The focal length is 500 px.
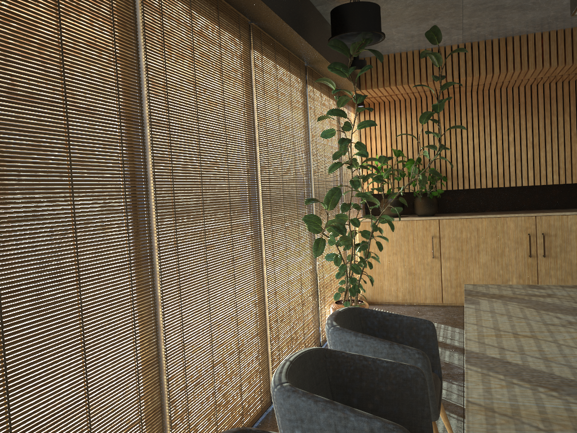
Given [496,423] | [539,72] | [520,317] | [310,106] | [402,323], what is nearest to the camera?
[496,423]

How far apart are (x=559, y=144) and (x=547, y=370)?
5.94 metres

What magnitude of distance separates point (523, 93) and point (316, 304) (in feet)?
14.7

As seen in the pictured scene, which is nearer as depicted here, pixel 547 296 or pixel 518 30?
pixel 547 296

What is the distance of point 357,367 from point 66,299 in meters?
1.40

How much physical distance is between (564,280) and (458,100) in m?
2.93

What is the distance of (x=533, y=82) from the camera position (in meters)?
6.98

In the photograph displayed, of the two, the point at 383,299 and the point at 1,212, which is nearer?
the point at 1,212

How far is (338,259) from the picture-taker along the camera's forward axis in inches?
208

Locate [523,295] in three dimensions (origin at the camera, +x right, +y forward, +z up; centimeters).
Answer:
(161, 343, -54)

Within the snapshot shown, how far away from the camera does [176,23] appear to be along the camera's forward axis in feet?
9.43

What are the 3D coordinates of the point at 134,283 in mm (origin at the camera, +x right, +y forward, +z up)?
(-746, 2420, -323)

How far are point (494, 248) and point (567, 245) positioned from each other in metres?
0.89

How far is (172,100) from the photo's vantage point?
9.20 feet

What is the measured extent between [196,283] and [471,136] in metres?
5.75

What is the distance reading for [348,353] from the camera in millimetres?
2529

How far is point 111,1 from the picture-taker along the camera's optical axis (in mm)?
2335

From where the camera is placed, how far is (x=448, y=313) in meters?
6.70

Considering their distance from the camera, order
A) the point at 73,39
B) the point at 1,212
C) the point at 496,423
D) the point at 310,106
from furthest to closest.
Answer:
the point at 310,106 → the point at 73,39 → the point at 1,212 → the point at 496,423

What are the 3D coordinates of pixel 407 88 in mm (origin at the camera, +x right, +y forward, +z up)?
(1627, 6853, 1750)

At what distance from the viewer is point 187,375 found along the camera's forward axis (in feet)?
9.32

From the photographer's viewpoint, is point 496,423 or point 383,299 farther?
point 383,299

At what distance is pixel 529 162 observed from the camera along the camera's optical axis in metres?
7.19
